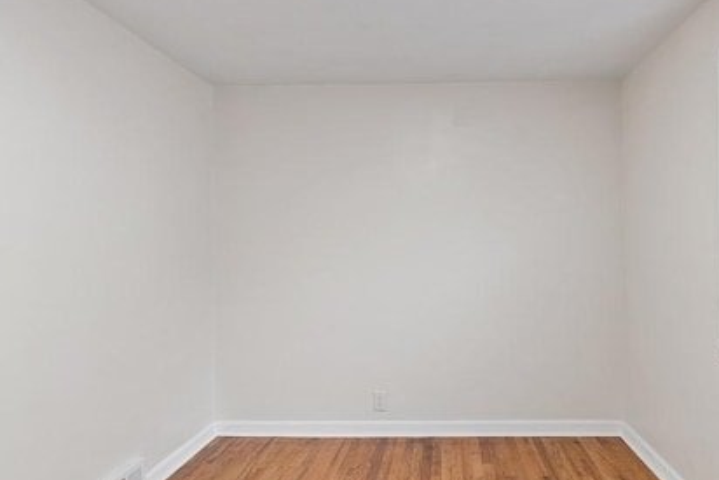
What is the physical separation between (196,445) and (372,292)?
151 cm

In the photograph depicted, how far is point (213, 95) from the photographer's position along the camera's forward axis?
3793 mm

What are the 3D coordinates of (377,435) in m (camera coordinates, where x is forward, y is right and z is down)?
(3.63, 0.14, 1.37)

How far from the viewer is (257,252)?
12.4 ft

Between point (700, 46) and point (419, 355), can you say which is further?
point (419, 355)

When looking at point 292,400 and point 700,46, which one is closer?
point 700,46

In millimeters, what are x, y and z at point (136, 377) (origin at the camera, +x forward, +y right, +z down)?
(2848, -1157, 725)

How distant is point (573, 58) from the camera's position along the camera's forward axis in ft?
9.95

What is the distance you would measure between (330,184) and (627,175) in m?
2.03

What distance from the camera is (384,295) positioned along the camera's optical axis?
3657 mm

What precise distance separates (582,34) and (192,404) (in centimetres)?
324

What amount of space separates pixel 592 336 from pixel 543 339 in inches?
13.3

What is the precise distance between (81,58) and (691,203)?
2967 mm

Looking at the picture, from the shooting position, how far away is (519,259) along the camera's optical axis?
11.6 feet

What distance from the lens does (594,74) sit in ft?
10.9

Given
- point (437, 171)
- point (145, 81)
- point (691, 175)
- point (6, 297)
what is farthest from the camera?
point (437, 171)

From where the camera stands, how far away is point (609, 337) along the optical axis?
3447mm

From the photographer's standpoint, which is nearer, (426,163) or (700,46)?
(700,46)

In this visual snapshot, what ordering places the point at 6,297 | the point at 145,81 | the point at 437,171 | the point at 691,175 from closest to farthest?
the point at 6,297 → the point at 691,175 → the point at 145,81 → the point at 437,171

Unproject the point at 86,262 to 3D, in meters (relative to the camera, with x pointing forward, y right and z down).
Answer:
(2.49, -1.23, 0.10)

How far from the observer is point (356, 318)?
12.1 ft

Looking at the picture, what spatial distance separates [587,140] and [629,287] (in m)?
1.04

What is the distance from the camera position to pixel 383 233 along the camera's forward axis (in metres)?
3.65
